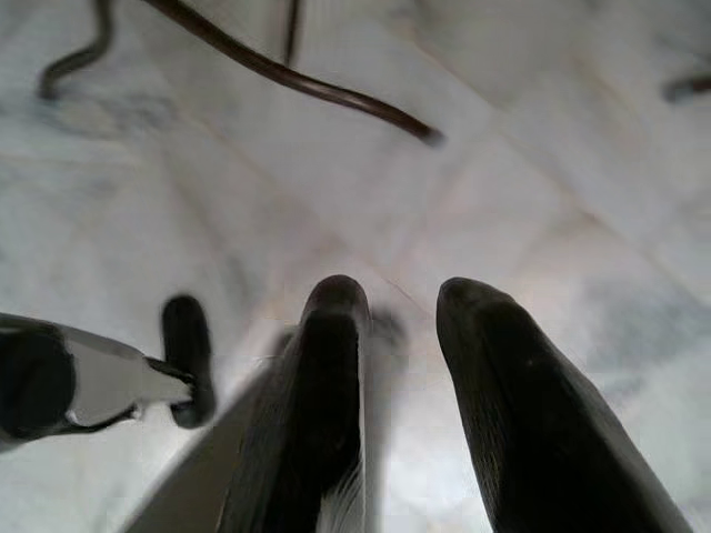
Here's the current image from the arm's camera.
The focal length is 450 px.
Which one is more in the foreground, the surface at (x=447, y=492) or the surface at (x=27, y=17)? surface at (x=447, y=492)
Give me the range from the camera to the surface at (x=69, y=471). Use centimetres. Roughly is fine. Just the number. 69
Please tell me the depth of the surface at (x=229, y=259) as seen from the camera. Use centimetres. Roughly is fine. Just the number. 68
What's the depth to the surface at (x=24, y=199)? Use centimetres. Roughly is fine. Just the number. 78
